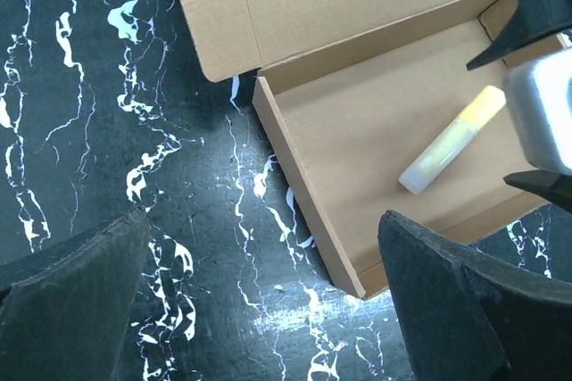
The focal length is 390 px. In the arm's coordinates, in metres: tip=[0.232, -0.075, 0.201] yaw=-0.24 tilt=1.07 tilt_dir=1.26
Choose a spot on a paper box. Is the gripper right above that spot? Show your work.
Paper box: at (360, 28)
Going straight down, the gripper lands at: (238, 232)
Error right in the picture ~ 0.091 m
Error up in the picture ~ 0.157 m
Picture right, in the arm's axes = (cos(yaw), sin(yaw)) = (cos(-0.24), sin(-0.24)) = (0.971, -0.238)
Picture up, in the arm's axes = (-sin(yaw), cos(yaw)) = (0.238, 0.971)
Move = error right * picture right + error up * picture up = 0.091 * (0.971, -0.238) + 0.157 * (0.238, 0.971) = (0.126, 0.131) m
Goal = tip + move = (0.232, -0.075) + (0.126, 0.131) = (0.358, 0.056) m
Distance to move = sqrt(0.126**2 + 0.131**2) = 0.182 m
Lined up (within 0.02 m)? 0.182 >= 0.02, so no
